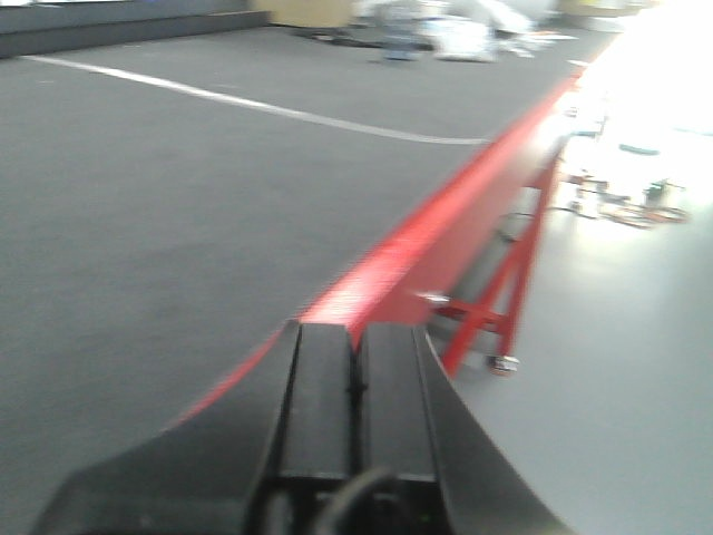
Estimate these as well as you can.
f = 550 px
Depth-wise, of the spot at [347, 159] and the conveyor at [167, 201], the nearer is the conveyor at [167, 201].
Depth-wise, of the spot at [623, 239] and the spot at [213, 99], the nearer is the spot at [213, 99].
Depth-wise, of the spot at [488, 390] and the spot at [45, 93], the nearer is the spot at [45, 93].
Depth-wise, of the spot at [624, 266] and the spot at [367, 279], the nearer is the spot at [367, 279].
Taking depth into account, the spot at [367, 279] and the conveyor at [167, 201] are twenty-two centimetres apart.
